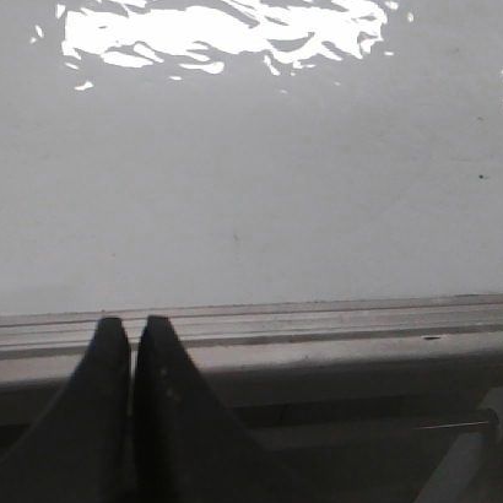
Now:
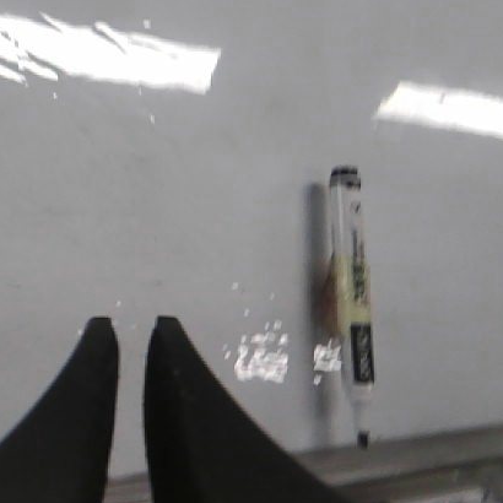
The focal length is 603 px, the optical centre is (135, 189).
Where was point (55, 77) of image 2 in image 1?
out of view
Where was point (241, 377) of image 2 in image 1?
out of view
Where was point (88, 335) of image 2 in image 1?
on the gripper
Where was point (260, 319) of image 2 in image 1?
out of view
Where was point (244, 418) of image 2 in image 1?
on the gripper
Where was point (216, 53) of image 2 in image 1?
out of view
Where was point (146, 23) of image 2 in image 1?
out of view
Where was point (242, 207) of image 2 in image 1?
out of view
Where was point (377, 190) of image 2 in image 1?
out of view
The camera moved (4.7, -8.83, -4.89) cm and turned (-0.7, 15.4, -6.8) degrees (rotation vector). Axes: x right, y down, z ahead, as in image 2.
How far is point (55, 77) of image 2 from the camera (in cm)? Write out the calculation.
Match in image 1: out of view, so can't triangulate
Depth ≈ 25.8 cm
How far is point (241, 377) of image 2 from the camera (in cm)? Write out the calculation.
Match in image 1: out of view, so can't triangulate
Depth ≈ 28.1 cm
